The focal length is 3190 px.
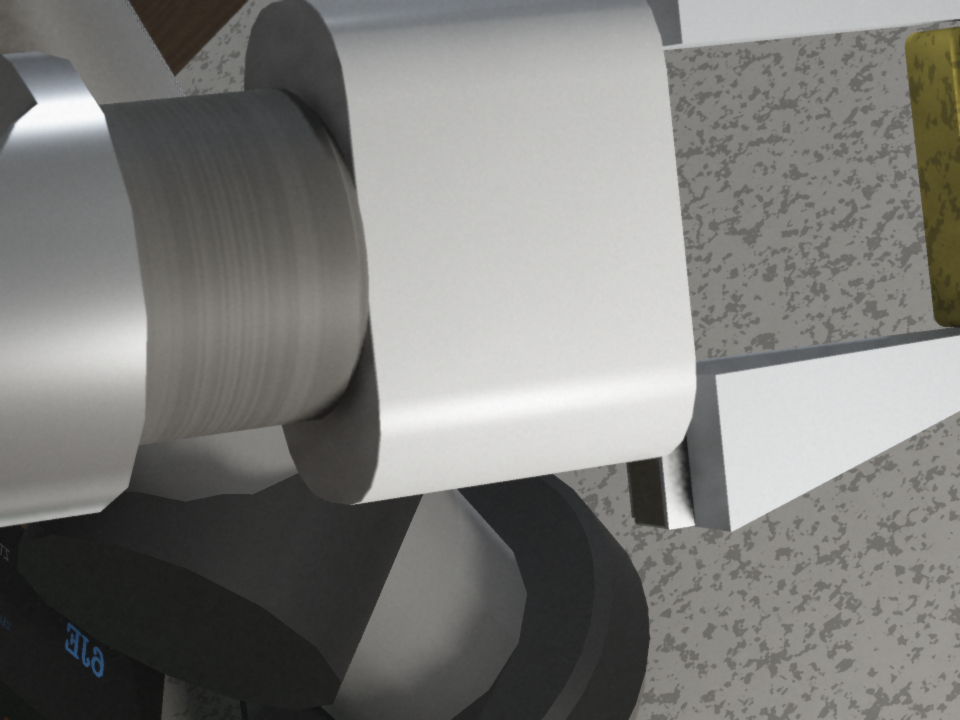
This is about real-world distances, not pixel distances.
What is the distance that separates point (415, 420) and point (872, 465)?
0.470 metres

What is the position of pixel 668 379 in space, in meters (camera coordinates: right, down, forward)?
(0.032, 0.003, 0.540)

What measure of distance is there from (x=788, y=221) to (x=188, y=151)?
0.556m

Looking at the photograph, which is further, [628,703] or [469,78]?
[628,703]

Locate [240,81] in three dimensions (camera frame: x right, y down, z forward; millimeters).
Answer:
(-91, -105, 1207)

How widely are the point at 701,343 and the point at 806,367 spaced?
47.1 centimetres

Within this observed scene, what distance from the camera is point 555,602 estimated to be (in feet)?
3.128

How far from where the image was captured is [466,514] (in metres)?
0.940

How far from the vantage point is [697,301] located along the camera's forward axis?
1.041m

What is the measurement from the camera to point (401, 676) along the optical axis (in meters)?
0.927

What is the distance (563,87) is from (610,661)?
0.437 meters

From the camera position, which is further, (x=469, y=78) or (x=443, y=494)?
(x=443, y=494)

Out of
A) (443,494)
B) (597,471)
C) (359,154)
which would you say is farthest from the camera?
(597,471)

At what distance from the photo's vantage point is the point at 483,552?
0.939 metres

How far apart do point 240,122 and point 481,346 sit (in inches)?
2.13

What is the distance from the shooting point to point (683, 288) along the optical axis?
54.0 centimetres

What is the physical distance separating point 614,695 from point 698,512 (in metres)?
0.395

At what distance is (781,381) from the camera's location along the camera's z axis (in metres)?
0.556

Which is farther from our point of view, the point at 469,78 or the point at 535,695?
the point at 535,695

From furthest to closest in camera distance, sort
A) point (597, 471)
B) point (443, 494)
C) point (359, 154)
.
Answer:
point (597, 471) → point (443, 494) → point (359, 154)

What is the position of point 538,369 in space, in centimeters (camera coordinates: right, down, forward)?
(1.0, 0.2, 52.9)

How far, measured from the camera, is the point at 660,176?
538mm

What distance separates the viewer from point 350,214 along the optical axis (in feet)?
1.674
